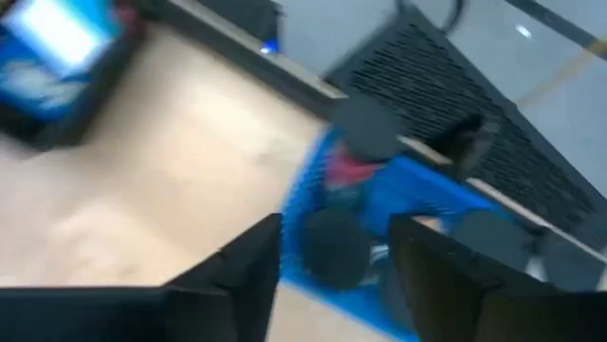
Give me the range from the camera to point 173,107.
The depth is 27.4cm.
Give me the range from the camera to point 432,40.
The depth is 58.1cm.
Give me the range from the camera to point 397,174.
The depth is 22.2cm.
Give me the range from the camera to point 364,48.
The depth is 57.3cm.
